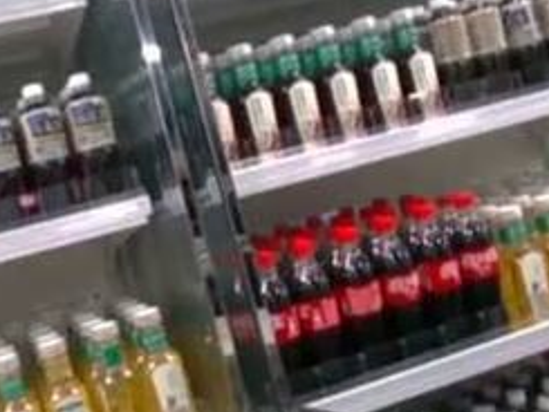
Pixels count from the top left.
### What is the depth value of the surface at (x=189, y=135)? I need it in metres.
0.981

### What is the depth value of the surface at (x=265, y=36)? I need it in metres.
1.510

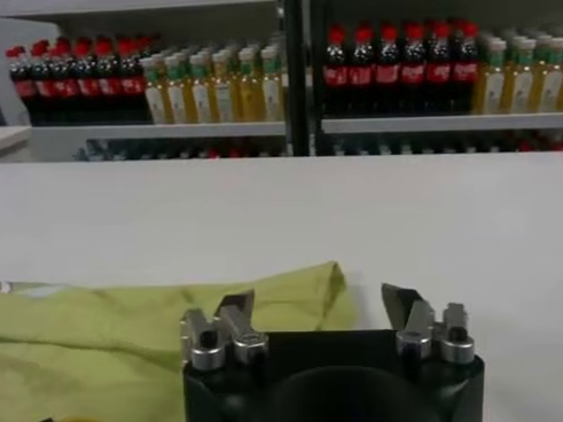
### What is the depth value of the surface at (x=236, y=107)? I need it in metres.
1.158

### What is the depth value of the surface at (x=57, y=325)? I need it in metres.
0.338

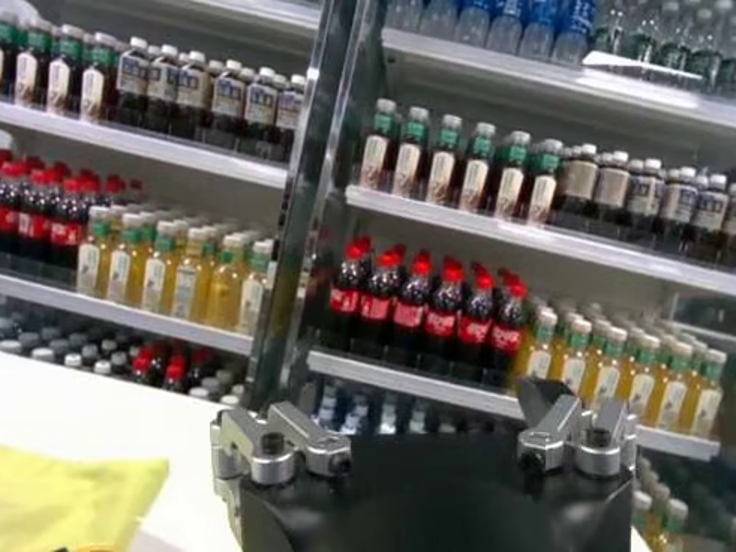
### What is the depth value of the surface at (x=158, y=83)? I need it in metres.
1.092

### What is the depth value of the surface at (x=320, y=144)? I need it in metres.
0.955

